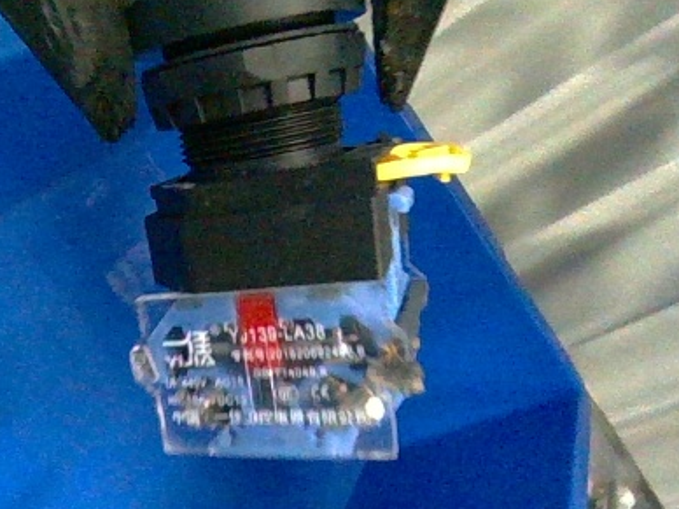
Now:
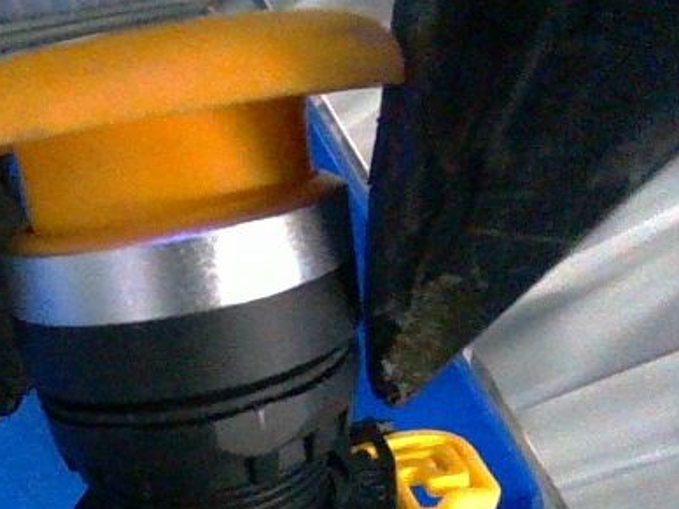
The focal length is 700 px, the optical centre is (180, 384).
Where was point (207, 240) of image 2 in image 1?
out of view
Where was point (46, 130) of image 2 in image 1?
out of view
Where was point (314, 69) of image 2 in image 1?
out of view
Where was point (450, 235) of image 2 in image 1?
out of view
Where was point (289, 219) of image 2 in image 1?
out of view
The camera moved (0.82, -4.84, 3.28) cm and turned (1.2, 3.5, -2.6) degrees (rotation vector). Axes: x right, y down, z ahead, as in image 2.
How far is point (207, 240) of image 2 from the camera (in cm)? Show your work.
In image 1: out of view, so can't triangulate
Estimated depth ≈ 5.8 cm
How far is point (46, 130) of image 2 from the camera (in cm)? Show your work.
In image 1: out of view, so can't triangulate
Estimated depth ≈ 5.5 cm
